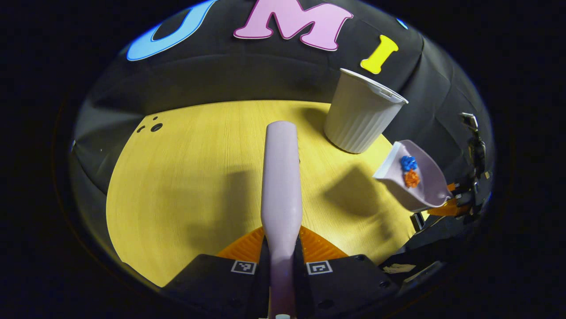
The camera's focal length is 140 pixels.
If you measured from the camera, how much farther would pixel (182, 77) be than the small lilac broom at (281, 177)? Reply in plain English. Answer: The front-to-back separation from the small lilac broom at (281, 177) back to pixel (182, 77) is 7.0 inches.
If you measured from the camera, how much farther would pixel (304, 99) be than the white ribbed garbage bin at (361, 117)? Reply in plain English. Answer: The front-to-back separation from the white ribbed garbage bin at (361, 117) back to pixel (304, 99) is 11.0 inches.
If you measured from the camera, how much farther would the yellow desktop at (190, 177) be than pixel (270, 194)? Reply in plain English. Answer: The front-to-back separation from pixel (270, 194) back to the yellow desktop at (190, 177) is 6.2 inches.
